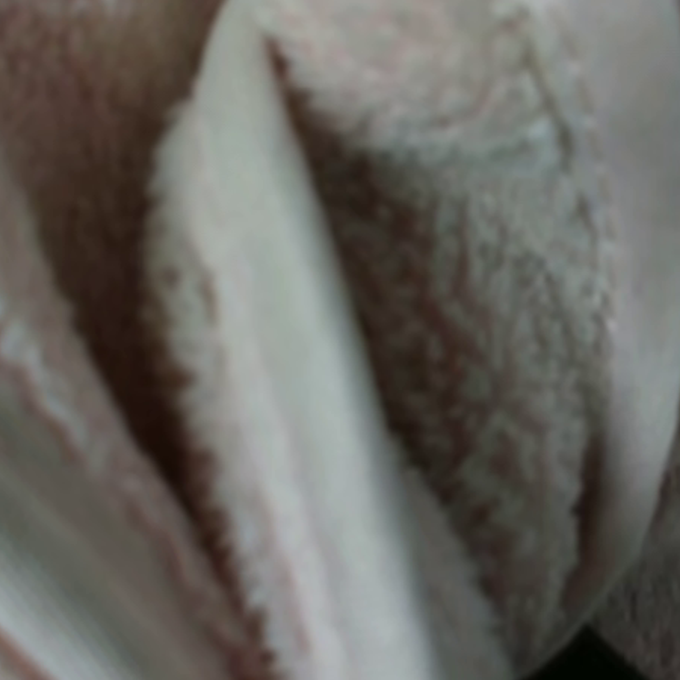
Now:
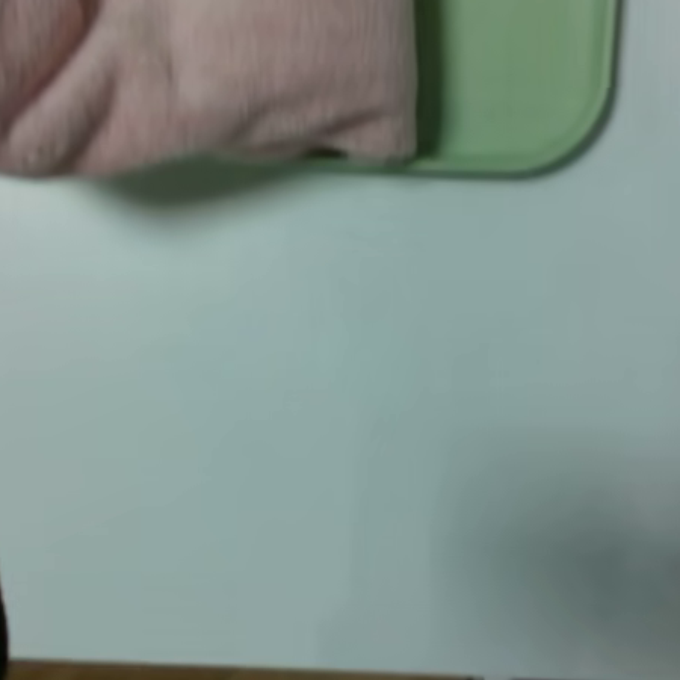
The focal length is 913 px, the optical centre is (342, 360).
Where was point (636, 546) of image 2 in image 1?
out of view
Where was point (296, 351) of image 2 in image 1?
out of view
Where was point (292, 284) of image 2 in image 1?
out of view
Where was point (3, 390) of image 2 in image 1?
out of view
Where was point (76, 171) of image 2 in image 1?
out of view
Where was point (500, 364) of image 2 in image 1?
out of view
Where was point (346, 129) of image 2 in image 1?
out of view
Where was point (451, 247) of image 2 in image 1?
out of view
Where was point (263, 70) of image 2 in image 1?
out of view
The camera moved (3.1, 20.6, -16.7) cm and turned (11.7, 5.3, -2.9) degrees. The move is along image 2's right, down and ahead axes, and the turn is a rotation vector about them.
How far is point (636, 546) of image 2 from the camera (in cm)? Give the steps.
Match in image 1: out of view, so can't triangulate
Depth by eye: about 36.4 cm
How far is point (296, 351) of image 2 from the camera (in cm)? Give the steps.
Match in image 1: out of view, so can't triangulate
Depth by eye: about 37.0 cm
